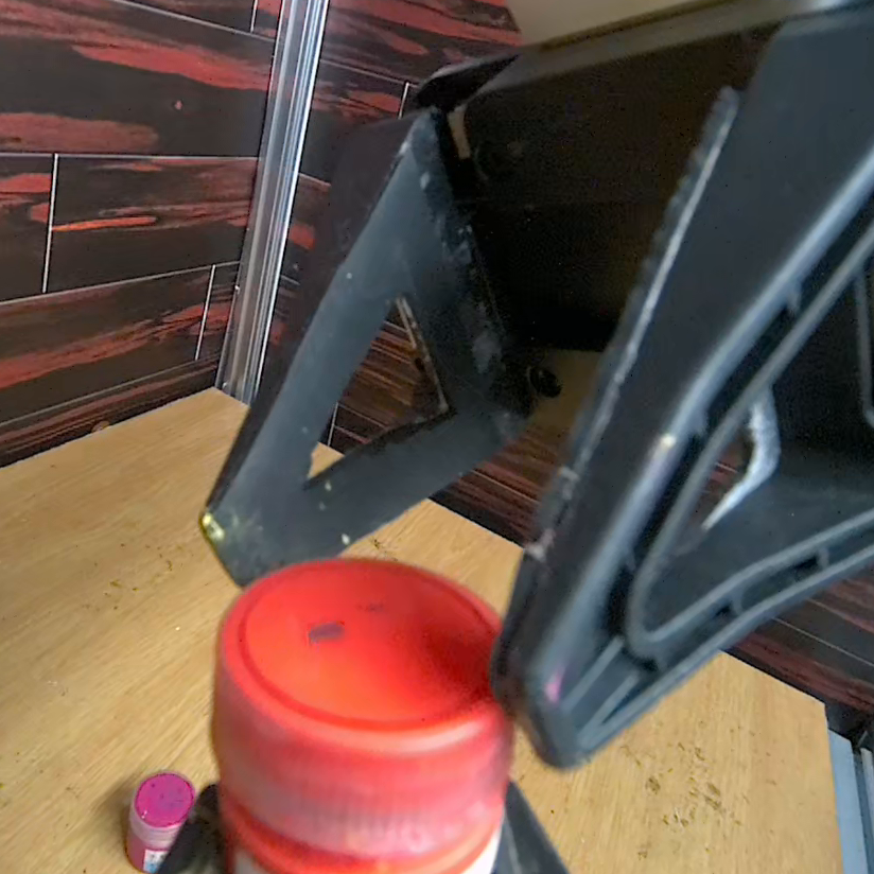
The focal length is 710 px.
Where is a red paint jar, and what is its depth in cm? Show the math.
Location: (357, 715)
Endpoints: (222, 809), (508, 777)
Span in the image = sqrt((508 - 222)^2 + (809 - 777)^2) = 288 px
Physical span: about 2.9 cm
Depth = focal length * physical span / span in the image = 710 * 2.9 / 288 = 7.1 cm
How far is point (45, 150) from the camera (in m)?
0.55
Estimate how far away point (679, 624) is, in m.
0.09
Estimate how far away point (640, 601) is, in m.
0.08
